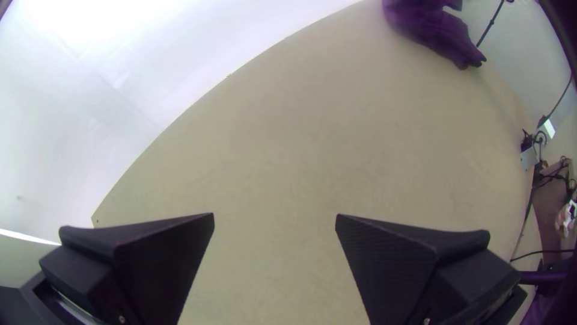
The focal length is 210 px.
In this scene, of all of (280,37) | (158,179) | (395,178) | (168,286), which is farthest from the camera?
(280,37)

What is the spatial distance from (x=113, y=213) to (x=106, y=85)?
27.4cm

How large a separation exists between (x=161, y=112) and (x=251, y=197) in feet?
1.192

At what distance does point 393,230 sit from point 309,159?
10.14 inches

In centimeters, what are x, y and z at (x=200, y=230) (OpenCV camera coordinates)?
(-3.5, 3.0, 9.0)

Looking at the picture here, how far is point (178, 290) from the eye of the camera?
0.068 meters

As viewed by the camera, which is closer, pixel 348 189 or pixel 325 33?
pixel 348 189

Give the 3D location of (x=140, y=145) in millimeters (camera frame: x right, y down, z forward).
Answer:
(-373, -59, 491)

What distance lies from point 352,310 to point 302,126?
1.002ft

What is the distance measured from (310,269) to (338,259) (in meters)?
0.043

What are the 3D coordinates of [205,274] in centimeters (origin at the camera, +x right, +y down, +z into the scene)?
(-10.9, 17.1, 28.4)

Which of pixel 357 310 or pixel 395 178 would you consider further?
pixel 395 178

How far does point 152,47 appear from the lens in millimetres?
331

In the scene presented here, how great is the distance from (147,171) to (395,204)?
44.3cm

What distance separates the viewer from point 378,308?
6.2cm

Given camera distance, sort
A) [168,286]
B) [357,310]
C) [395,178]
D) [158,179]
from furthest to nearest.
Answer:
[158,179], [395,178], [357,310], [168,286]

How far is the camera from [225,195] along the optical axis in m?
0.317

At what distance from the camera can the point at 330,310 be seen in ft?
0.803

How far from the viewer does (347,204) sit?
0.289m

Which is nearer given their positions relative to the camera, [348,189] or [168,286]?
[168,286]

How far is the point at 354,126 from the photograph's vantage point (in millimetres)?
323

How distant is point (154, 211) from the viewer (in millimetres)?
325

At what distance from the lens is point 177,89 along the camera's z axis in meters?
0.463
